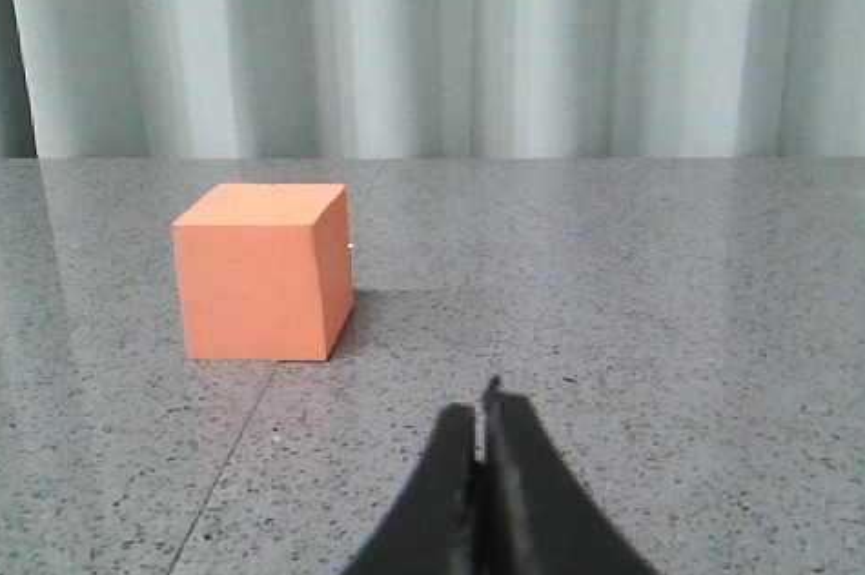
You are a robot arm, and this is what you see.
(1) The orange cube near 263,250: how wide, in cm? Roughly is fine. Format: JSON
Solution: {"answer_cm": 8}
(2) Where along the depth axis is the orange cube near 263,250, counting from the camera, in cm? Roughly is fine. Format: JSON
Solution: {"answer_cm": 37}
